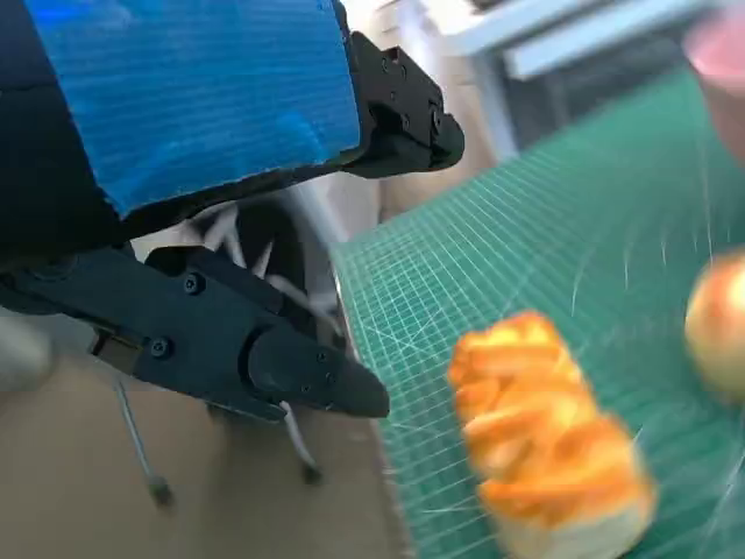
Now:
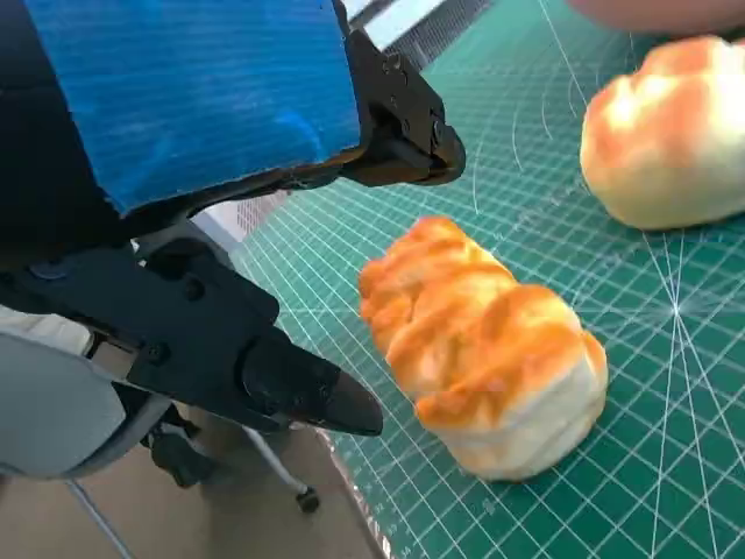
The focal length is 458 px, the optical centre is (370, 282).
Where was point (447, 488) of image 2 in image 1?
[488, 549]
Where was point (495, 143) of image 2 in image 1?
[608, 244]
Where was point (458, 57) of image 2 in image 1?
[593, 133]
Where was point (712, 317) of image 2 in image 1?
out of view
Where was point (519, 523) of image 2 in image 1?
out of view
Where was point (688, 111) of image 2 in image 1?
out of view
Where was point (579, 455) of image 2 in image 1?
out of view
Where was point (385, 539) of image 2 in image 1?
out of view
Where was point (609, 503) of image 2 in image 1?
out of view
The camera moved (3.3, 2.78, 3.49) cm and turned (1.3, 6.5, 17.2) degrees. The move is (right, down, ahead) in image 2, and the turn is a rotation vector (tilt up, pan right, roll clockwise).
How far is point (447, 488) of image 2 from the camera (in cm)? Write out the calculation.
Match in image 1: (488, 549)
Lens distortion: small
Corrected for the turn = (488, 549) rotated by (-1.3, -6.5, -17.2) degrees = (509, 516)
Parallax in x = 509 − 447 = 62 px
Pixels from centre = 509 − 370 = 139 px
Depth = (focal length × move right − pixels from centre × move ahead) ÷ parallax = (458 × 3.3 − 139 × 3.49) ÷ 62 = (1511.4 − 485.11) ÷ 62 = 1026.29 ÷ 62 = 16.6 cm
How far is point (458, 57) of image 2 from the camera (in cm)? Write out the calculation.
Match in image 1: (593, 133)
Lens distortion: small
Corrected for the turn = (593, 133) rotated by (-1.3, -6.5, -17.2) degrees = (482, 101)
Parallax in y = 101 − 57 = 44 px
Pixels from centre = 101 − 282 = -181 px
Depth = (focal length × move down − pixels from centre × move ahead) ÷ parallax = (458 × 2.78 − (-181) × 3.49) ÷ 44 = (1273.24 − (-631.69)) ÷ 44 = 1904.93 ÷ 44 = 43.3 cm
